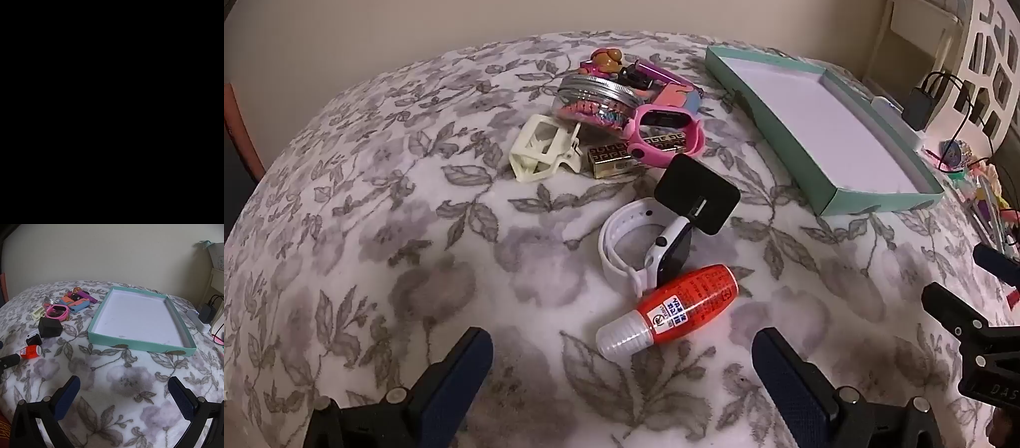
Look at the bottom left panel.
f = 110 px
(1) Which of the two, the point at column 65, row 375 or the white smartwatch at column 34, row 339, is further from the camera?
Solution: The white smartwatch at column 34, row 339.
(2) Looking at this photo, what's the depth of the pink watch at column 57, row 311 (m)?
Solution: 0.262 meters.
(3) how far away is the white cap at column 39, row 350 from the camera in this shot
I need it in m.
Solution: 0.180 meters.
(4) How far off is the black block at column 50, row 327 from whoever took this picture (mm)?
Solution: 197 millimeters.
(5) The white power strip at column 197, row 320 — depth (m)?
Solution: 0.287 meters.
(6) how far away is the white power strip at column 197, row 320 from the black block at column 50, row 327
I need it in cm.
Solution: 44.4 centimeters.
